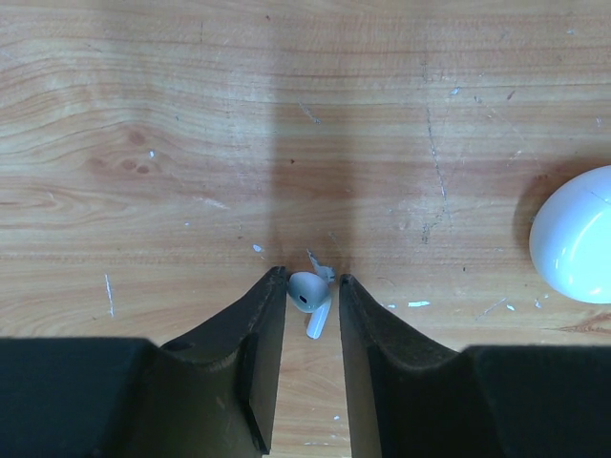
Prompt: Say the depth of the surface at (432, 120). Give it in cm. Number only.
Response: 12.2

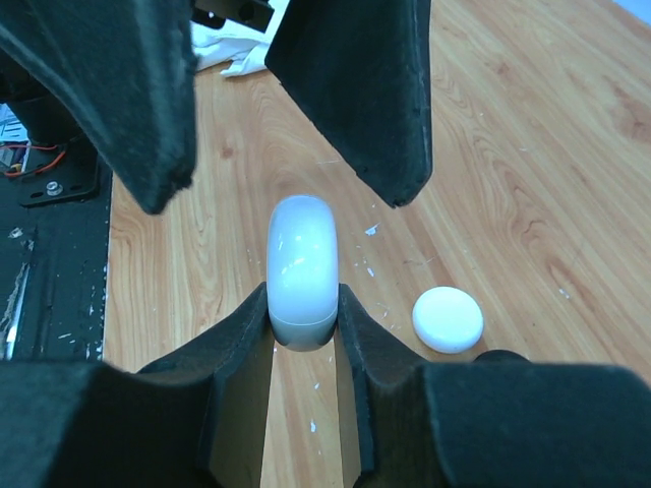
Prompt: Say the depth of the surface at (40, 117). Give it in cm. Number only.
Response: 36.6

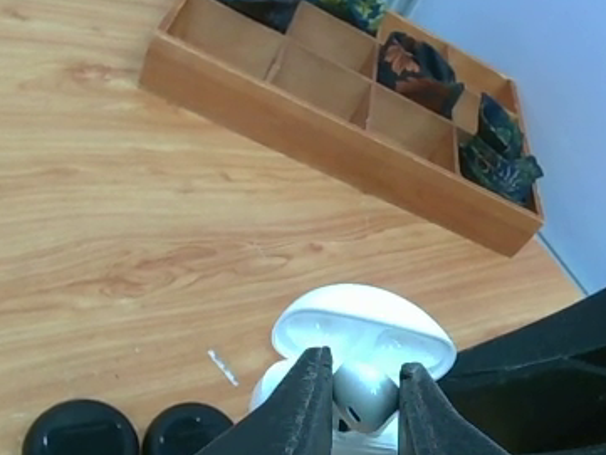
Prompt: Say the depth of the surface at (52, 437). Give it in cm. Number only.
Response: 28.8

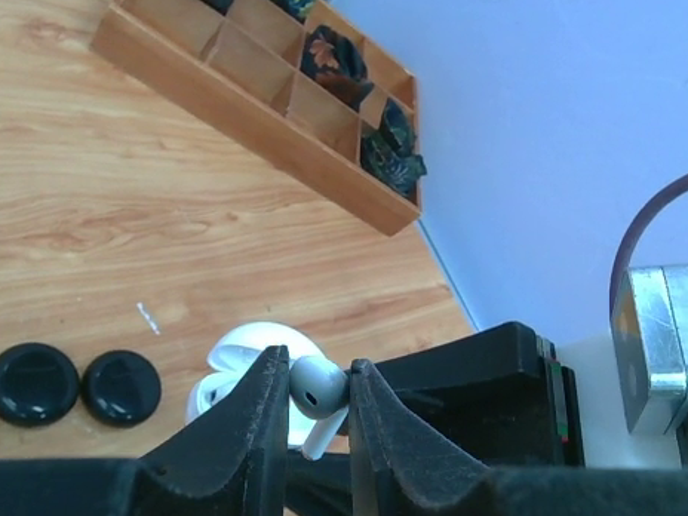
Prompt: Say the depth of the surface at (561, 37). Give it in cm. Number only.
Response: 66.1

